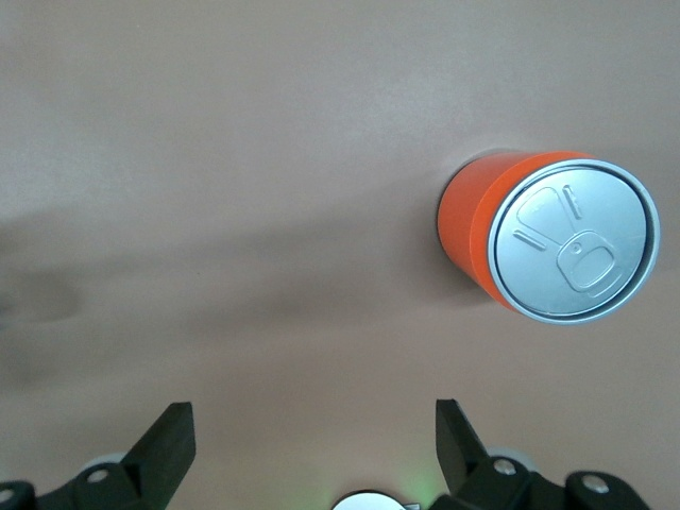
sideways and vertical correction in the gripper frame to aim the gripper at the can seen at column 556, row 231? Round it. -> Move 9 inches to the right and 2 inches up.
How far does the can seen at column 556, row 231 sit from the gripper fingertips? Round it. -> About 13 inches from the can seen at column 556, row 231.
